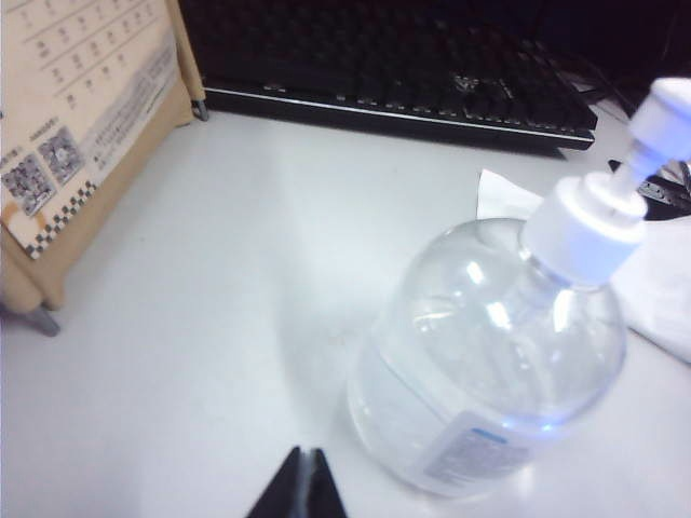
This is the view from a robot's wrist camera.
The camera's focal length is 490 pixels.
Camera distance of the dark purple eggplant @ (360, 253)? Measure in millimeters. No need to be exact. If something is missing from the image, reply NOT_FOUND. NOT_FOUND
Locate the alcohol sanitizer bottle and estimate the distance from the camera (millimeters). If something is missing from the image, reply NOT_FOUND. (486, 357), 147 millimetres
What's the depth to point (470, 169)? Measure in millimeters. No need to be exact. 401 millimetres.
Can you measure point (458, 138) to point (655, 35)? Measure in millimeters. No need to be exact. 381 millimetres.
